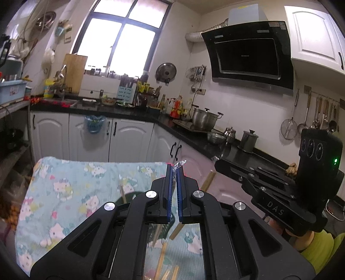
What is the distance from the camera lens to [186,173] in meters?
0.884

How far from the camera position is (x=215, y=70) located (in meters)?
1.238

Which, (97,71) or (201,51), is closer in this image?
(97,71)

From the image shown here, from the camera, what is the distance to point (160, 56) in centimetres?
160.6

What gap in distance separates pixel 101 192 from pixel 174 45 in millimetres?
1986

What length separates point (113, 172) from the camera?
0.577 meters

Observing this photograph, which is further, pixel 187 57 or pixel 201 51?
pixel 187 57

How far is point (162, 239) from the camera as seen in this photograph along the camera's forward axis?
1.035 feet

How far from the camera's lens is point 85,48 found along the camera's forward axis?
1136 millimetres

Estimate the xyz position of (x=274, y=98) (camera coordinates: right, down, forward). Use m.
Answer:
(0.853, -0.319, 0.836)

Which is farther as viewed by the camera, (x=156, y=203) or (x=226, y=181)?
(x=226, y=181)

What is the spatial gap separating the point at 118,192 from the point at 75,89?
4.552 ft

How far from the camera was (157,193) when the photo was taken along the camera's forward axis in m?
0.074

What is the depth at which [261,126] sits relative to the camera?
3.120ft

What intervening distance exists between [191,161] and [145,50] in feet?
5.331

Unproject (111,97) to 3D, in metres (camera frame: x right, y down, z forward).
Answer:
(-0.747, -0.487, 1.452)

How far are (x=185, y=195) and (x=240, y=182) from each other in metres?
0.093
